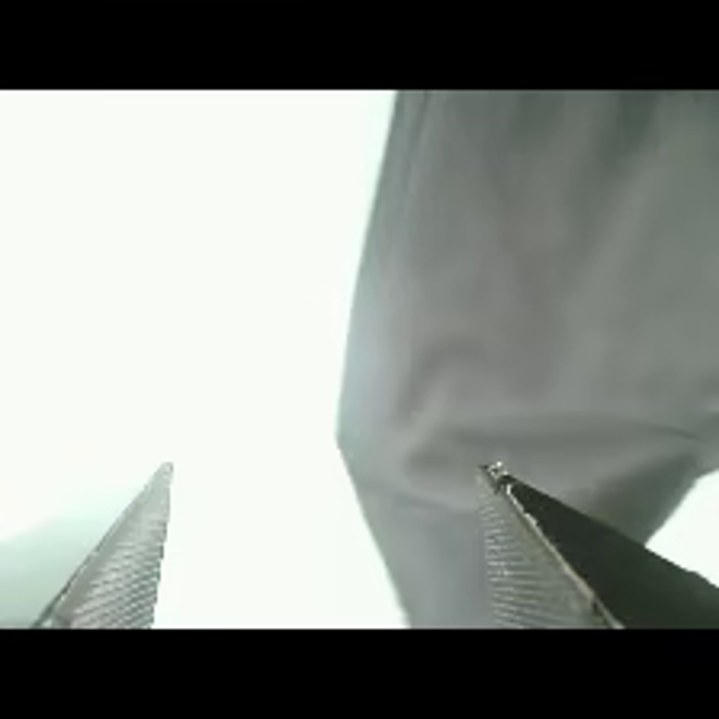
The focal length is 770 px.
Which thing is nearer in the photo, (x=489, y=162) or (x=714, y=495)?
(x=489, y=162)

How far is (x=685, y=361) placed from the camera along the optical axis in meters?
0.313

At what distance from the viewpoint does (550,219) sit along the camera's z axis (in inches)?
9.36

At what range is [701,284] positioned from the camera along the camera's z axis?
28.5 centimetres

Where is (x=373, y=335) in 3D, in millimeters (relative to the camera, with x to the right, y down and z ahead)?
(13, -12, 248)

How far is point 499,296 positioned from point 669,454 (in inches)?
6.22

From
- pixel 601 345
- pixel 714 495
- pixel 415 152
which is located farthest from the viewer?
pixel 714 495

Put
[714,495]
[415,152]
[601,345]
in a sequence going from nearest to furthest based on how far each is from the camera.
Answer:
[415,152]
[601,345]
[714,495]

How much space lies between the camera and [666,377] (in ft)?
1.036

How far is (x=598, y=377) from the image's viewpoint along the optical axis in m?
0.300

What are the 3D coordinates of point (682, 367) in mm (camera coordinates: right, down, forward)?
(142, -2, 315)

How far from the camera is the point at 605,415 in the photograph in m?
0.319

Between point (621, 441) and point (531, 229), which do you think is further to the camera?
point (621, 441)

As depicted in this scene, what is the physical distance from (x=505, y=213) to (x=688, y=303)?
104mm

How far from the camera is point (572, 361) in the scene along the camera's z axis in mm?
288

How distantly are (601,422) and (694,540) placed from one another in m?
0.155

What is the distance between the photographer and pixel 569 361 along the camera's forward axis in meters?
0.287

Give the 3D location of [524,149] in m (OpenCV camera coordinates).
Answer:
(0.053, -0.063, 0.216)

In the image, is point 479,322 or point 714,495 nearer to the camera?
point 479,322

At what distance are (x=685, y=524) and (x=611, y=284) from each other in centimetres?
20.1

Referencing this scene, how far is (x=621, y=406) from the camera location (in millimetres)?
318

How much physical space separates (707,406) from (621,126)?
0.550 feet

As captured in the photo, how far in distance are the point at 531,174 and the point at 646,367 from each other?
12.1cm
